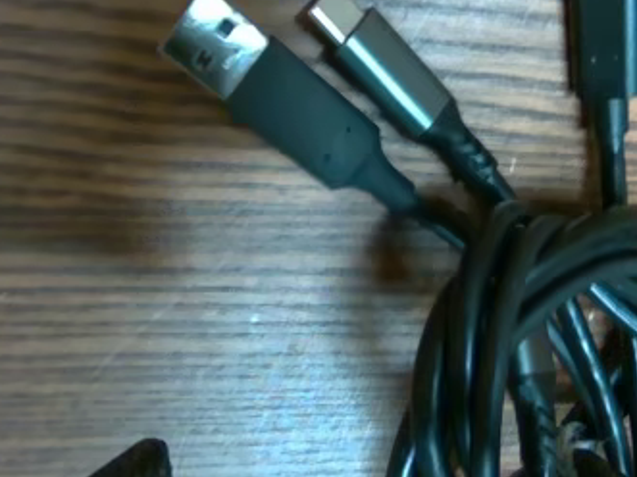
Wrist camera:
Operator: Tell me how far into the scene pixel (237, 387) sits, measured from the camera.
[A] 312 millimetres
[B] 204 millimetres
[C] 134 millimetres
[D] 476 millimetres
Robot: [C]
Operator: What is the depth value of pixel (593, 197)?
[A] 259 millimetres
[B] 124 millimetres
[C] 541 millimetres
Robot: [B]
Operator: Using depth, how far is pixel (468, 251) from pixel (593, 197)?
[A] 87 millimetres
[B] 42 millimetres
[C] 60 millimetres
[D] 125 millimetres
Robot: [B]
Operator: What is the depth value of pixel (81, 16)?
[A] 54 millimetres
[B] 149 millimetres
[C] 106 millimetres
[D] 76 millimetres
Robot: [C]
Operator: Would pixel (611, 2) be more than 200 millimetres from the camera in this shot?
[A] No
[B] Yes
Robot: [A]
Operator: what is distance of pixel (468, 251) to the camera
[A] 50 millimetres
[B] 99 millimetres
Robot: [B]
